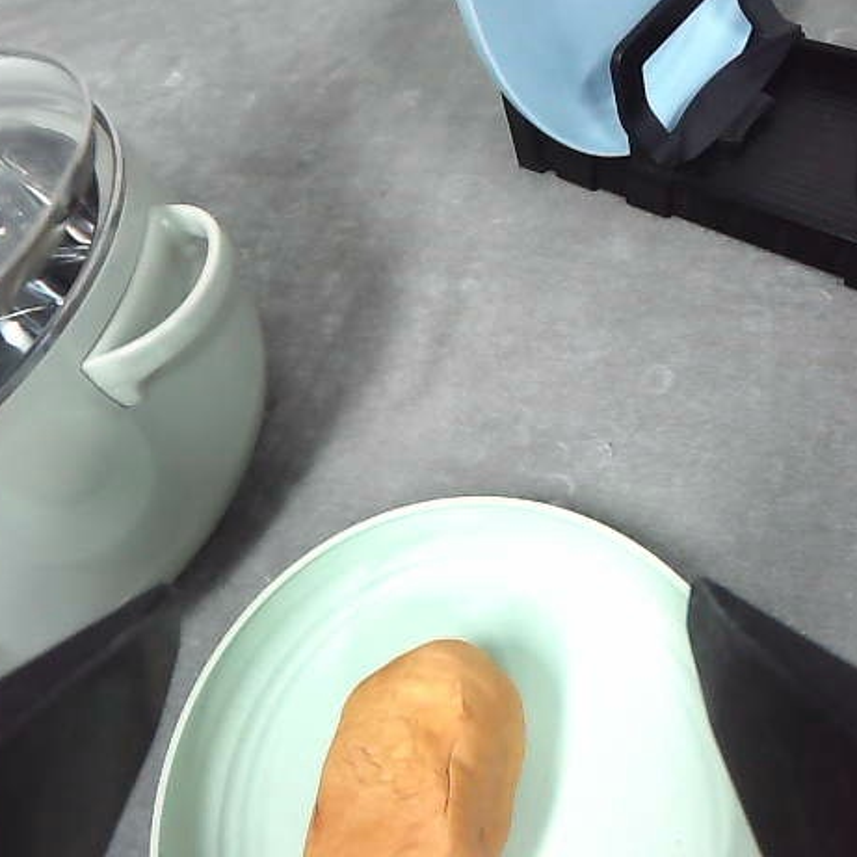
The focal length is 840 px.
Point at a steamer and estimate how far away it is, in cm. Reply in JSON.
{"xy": [47, 484], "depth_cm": 27.4}
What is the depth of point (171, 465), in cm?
31.1
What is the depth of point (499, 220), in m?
0.431
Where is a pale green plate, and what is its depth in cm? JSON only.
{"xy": [603, 595], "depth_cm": 29.7}
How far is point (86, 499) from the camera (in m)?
0.286
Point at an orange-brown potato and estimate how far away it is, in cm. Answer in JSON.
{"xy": [421, 755], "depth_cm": 23.8}
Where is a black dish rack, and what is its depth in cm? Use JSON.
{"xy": [792, 170], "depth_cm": 38.4}
